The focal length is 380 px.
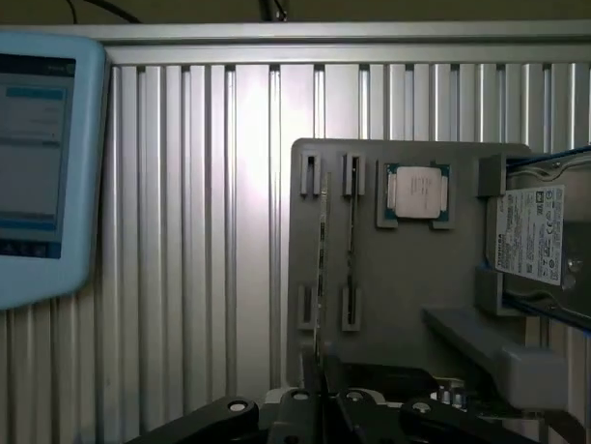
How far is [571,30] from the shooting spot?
0.33 metres

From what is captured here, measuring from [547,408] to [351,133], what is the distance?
0.24 meters

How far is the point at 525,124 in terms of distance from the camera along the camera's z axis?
1.106 feet

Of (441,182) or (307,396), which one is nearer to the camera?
(307,396)

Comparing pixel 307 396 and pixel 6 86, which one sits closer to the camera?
pixel 307 396

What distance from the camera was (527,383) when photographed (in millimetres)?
192

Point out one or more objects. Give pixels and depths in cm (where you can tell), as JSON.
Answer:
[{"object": "square processor chip", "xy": [417, 192], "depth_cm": 31.6}, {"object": "light blue tablet", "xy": [29, 161], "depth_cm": 30.5}, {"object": "hard drive", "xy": [533, 240], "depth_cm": 25.9}, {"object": "ram", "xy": [319, 278]}, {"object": "grey tray", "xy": [406, 296], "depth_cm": 33.0}]

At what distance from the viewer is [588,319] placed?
0.21 metres

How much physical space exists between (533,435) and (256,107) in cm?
38.4

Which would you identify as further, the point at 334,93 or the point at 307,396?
the point at 334,93

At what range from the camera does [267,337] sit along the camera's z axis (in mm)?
339

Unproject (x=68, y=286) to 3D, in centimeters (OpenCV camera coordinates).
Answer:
(-18.3, 5.2, 30.0)

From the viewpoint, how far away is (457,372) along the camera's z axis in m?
0.33

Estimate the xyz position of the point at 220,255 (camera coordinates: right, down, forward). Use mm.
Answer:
(-67, 30, 338)

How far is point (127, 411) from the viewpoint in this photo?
0.34 m

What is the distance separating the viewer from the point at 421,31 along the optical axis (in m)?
0.34

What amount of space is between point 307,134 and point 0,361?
345 mm

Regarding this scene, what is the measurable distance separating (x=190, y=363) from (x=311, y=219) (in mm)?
168
